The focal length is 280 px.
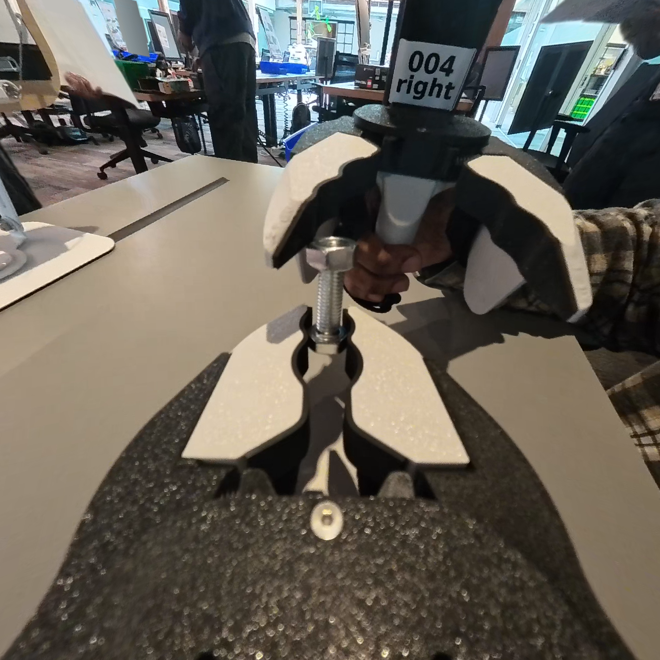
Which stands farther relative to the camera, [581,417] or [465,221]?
[581,417]

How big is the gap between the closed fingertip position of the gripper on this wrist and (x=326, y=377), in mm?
109

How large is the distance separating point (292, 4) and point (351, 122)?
7487mm

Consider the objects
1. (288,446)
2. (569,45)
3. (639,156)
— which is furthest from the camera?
(569,45)

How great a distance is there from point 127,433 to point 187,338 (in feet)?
0.308

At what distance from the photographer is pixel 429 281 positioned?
0.265m

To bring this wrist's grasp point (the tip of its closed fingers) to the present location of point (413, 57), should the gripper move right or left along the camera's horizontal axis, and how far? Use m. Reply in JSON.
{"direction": "right", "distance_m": 0.045}

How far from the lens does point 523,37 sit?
4.747m

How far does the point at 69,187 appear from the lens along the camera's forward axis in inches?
92.36

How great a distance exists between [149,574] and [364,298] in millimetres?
193

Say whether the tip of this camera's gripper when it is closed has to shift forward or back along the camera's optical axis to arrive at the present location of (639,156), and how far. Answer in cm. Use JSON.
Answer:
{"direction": "forward", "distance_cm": 63.9}

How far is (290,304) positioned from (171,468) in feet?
0.841

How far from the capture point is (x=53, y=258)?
332 millimetres

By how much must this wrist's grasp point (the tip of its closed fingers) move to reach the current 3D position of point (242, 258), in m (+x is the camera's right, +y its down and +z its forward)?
(-0.116, -0.085, 0.226)

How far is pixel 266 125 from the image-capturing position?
3675 mm

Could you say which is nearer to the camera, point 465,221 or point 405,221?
point 465,221

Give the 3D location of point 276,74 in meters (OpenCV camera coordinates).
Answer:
(-0.670, -3.186, 3.448)

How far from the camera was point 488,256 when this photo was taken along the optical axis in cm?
13.1

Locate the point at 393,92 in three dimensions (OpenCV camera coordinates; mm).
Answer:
(37, -140, 163)

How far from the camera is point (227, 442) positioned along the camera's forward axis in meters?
0.066

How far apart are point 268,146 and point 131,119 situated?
174.7 cm

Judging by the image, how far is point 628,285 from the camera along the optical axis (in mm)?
224

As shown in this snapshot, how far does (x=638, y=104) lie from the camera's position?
962 mm

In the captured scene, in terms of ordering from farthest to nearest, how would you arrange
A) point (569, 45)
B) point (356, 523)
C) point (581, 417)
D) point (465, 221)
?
1. point (569, 45)
2. point (581, 417)
3. point (465, 221)
4. point (356, 523)

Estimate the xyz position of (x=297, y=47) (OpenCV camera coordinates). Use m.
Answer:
(-0.548, -4.718, 4.626)

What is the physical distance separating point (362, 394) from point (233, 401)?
0.036 m

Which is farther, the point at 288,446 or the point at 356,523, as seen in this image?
the point at 288,446
